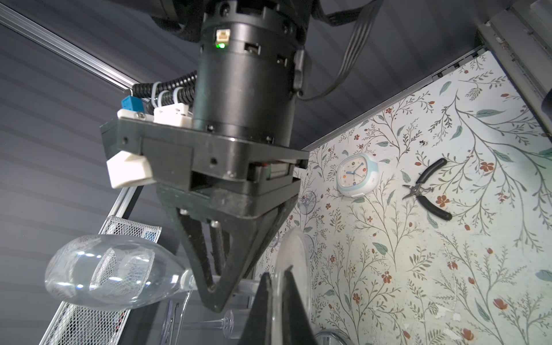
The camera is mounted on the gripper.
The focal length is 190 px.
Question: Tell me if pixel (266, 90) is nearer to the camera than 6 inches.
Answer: Yep.

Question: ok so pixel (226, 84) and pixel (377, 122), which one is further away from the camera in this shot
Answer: Pixel (377, 122).

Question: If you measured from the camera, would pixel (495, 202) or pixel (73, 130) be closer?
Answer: Pixel (495, 202).

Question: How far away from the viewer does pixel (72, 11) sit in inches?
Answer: 18.6 inches.

